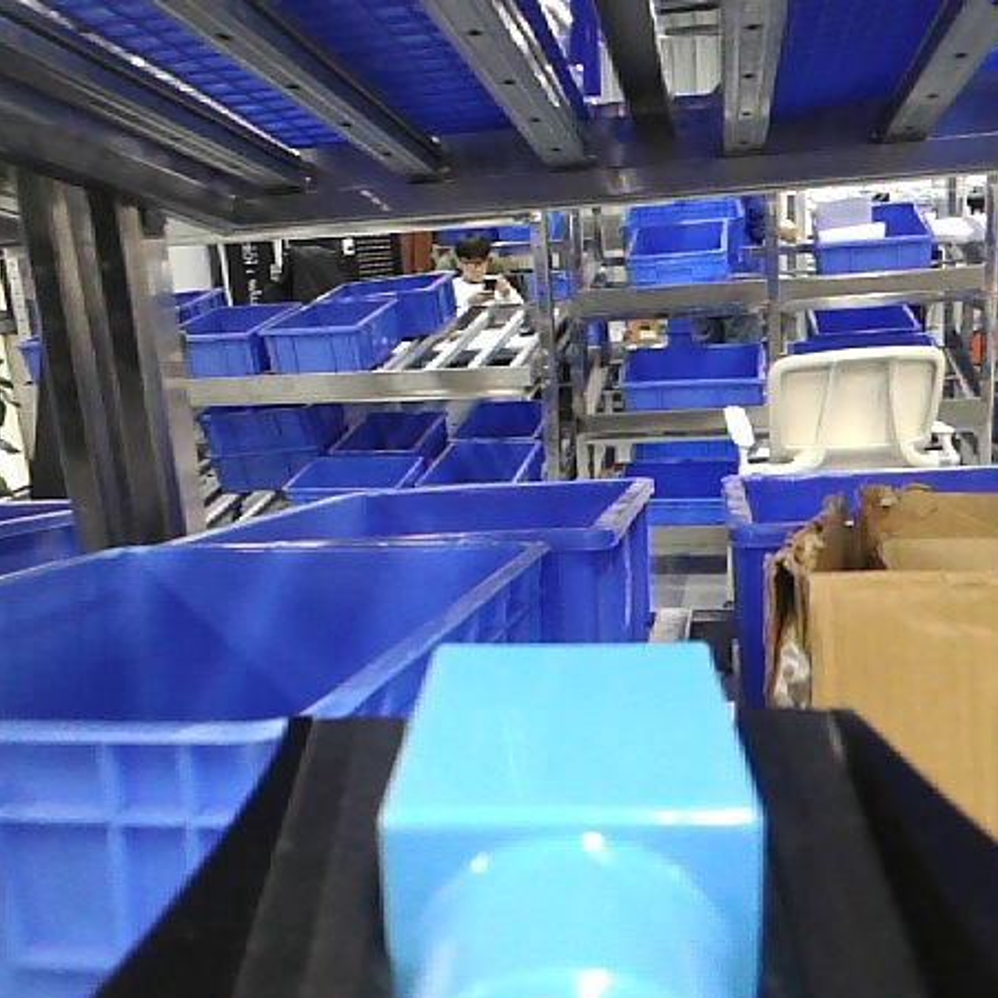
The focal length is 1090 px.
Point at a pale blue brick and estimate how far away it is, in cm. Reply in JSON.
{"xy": [571, 777], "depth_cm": 9.1}
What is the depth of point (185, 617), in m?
0.77
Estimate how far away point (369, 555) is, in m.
0.75
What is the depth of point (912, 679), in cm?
41.3
